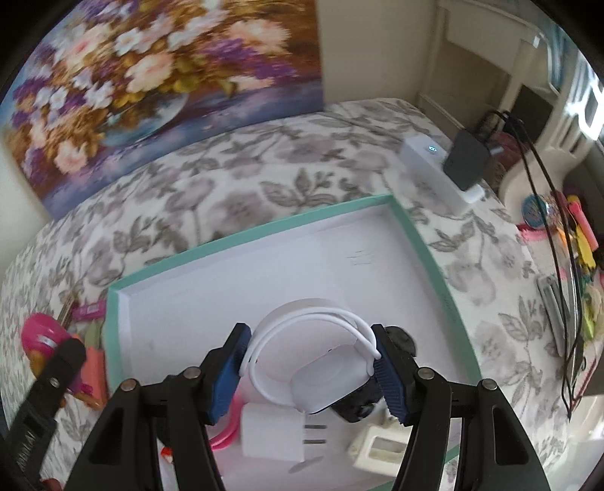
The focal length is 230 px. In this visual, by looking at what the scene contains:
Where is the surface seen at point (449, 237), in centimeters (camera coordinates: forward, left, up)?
(21.6, -15.6, 3.2)

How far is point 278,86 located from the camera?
10.44 inches

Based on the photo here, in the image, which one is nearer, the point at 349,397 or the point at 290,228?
the point at 349,397

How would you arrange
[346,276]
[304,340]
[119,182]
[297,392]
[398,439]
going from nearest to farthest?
[297,392], [398,439], [304,340], [346,276], [119,182]

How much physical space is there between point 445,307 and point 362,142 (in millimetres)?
236

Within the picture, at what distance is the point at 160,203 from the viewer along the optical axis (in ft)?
0.815

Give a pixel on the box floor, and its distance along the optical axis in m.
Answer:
[264,272], 0.201 m

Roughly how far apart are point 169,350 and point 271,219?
16.2 centimetres

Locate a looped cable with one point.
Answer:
(263, 337)

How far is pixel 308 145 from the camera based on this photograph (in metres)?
0.277

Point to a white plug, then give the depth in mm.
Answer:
[275,430], 125 mm

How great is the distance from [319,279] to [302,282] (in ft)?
0.048

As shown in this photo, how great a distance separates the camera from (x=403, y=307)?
0.185 metres

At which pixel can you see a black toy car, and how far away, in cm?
(359, 404), 13.2 cm

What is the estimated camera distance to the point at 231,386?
8.2 centimetres

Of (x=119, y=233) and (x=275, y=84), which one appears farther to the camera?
(x=275, y=84)

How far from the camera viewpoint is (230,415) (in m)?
0.151

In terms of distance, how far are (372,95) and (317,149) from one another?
0.245 m

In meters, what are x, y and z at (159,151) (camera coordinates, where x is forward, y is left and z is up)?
(0.286, 0.236, 0.185)

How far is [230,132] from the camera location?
0.304m

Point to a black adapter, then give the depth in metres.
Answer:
(449, 166), 0.206 metres

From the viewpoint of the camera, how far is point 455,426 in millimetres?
136
